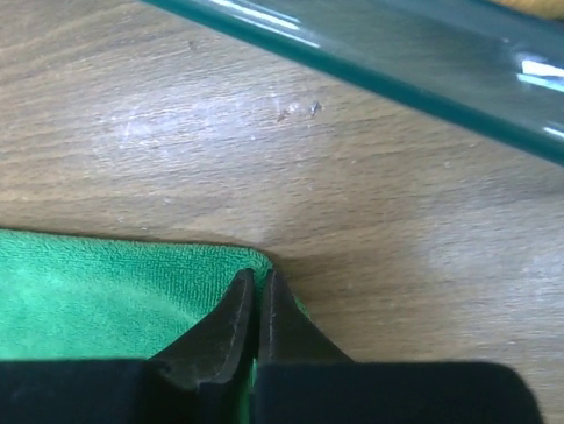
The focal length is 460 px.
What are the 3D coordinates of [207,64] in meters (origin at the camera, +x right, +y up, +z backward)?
(-0.024, 0.047, -0.146)

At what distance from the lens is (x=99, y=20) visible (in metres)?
0.15

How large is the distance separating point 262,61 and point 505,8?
7.5 cm

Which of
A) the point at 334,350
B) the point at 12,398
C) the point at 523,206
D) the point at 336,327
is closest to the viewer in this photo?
the point at 12,398

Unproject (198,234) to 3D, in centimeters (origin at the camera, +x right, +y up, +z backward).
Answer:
(-2.9, -0.8, -15.8)

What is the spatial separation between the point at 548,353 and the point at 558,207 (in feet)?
0.15

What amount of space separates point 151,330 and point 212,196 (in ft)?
0.19

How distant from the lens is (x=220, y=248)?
15.6 centimetres

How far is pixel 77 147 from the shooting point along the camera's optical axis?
16.1 cm

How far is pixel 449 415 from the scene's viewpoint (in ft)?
0.10

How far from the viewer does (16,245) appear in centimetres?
17.1

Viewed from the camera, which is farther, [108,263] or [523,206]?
[108,263]

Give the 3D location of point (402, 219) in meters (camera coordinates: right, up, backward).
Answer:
(0.038, -0.002, -0.142)

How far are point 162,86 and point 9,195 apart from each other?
0.08 m

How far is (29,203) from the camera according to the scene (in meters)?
0.17

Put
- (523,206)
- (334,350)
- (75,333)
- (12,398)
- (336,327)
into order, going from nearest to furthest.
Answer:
(12,398) → (334,350) → (523,206) → (336,327) → (75,333)

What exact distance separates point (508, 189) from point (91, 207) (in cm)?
14.0

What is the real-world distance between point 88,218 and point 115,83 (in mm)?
49

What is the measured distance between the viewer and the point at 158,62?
14.9 centimetres

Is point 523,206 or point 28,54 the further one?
point 28,54

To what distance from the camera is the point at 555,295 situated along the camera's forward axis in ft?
0.45

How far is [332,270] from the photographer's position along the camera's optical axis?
15.0 cm

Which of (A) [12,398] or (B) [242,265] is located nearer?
(A) [12,398]
